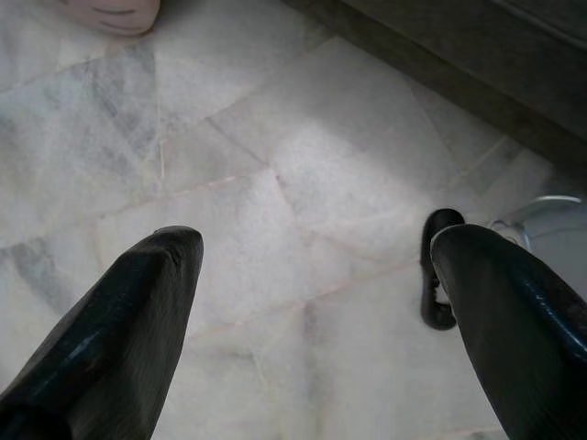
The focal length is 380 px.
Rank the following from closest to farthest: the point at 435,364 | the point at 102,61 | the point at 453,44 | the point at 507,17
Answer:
the point at 507,17 → the point at 453,44 → the point at 435,364 → the point at 102,61

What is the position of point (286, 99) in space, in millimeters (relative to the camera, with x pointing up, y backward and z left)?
(207, -645, 14)

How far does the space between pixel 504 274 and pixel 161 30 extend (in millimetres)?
774

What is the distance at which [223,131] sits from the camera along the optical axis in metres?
0.66

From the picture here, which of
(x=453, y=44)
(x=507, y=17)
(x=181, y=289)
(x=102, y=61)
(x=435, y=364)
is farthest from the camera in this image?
(x=102, y=61)

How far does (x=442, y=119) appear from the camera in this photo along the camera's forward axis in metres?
0.60

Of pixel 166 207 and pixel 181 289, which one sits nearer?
pixel 181 289

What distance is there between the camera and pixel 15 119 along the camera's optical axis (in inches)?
29.56

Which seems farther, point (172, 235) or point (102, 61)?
point (102, 61)

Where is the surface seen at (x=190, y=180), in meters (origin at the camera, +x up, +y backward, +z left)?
(0.070, -0.670, 0.189)

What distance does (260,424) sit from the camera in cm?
63.1

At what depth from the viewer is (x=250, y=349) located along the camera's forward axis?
0.64 meters

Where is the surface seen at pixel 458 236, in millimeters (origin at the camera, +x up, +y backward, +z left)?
(-5, -92, -41)

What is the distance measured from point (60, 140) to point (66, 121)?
0.04 m

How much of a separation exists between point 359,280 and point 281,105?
0.33 m

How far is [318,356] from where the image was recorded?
0.62m

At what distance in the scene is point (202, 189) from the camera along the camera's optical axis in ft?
2.18

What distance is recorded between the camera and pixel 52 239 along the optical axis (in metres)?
0.71

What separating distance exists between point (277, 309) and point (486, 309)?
1.890 feet

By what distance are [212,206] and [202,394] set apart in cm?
33.1

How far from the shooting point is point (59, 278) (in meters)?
0.70

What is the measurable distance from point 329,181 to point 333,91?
155 millimetres
